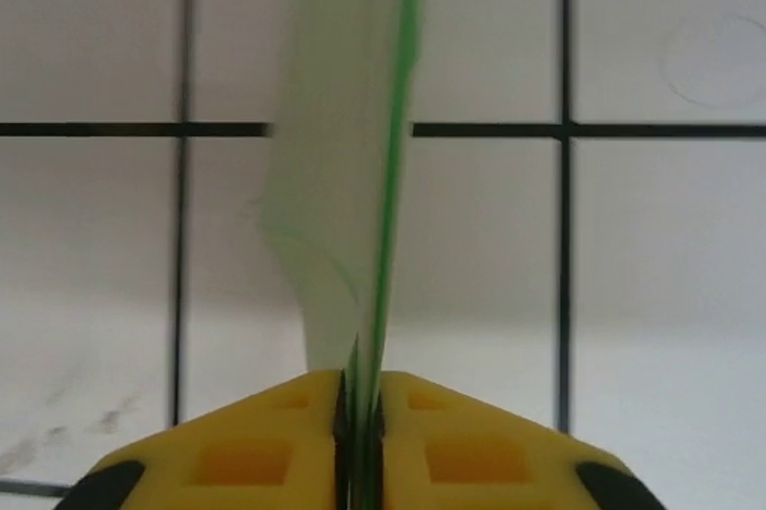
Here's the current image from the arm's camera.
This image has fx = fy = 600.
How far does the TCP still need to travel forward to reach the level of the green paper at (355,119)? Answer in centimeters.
7.8 cm
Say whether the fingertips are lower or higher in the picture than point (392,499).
higher
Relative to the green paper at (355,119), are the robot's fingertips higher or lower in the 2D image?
lower
